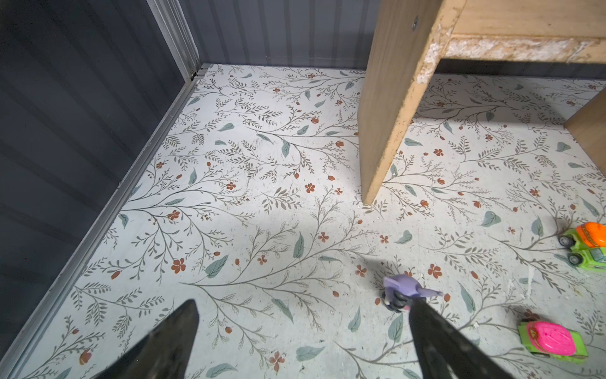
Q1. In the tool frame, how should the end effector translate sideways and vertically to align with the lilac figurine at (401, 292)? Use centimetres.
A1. 10.0 cm to the right, 9.4 cm down

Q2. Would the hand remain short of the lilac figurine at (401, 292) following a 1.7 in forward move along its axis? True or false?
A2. true

